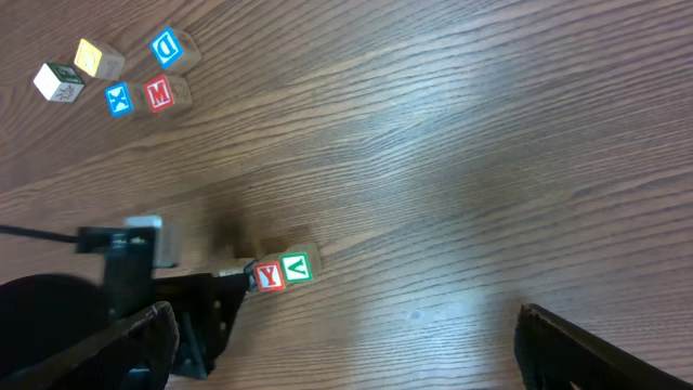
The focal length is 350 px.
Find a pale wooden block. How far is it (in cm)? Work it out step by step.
Position in the image: (100, 60)
Endpoints: (94, 77), (104, 45)
Span in the image = √((104 − 94)² + (77 − 45)²) = 34 px
Physical span ≈ 3.6 cm
Depth = focal length × physical span / span in the image = 350 × 3.6 / 34 = 37.1 cm
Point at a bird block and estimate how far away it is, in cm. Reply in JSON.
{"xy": [59, 82], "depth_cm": 38.7}
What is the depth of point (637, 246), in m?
0.29
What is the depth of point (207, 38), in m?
0.36
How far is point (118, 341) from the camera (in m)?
0.07
